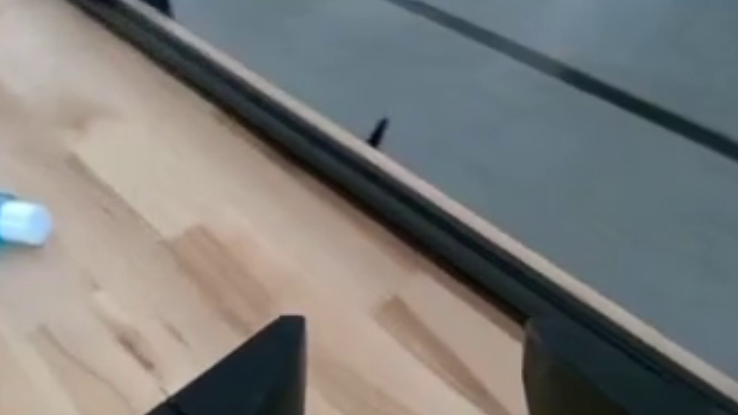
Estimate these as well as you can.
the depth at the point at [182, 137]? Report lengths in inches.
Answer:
18.3 inches.
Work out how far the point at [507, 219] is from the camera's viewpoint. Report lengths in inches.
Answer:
63.7 inches.
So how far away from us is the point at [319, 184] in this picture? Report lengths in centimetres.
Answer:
42.7 centimetres.
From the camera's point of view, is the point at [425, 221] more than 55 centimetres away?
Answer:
No.
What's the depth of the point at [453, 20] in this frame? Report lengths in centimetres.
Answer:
232.1 centimetres.
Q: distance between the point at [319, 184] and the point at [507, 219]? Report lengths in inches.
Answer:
48.9 inches.
